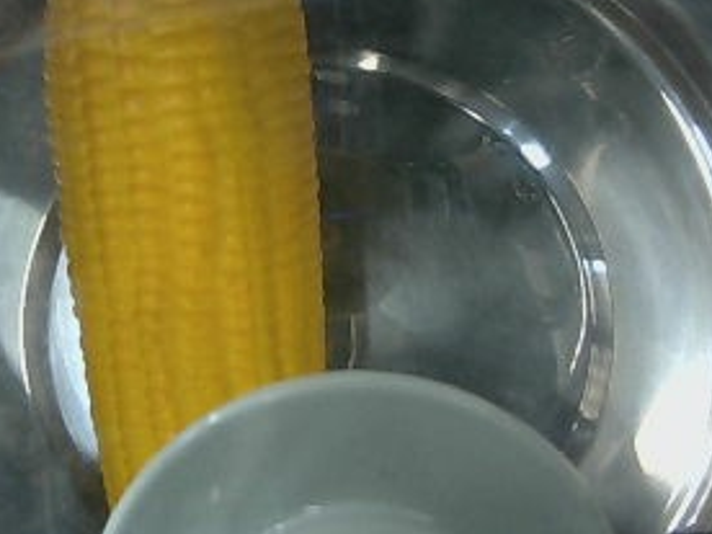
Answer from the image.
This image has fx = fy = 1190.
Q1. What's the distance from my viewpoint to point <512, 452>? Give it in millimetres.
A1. 162mm.

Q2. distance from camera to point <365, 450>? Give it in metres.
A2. About 0.160m.

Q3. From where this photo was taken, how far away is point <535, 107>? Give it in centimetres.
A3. The camera is 26.0cm from point <535, 107>.

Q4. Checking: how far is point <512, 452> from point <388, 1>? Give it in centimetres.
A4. I'd say 11.1cm.

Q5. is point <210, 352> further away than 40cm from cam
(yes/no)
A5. no

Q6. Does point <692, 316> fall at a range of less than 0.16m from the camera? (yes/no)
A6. no

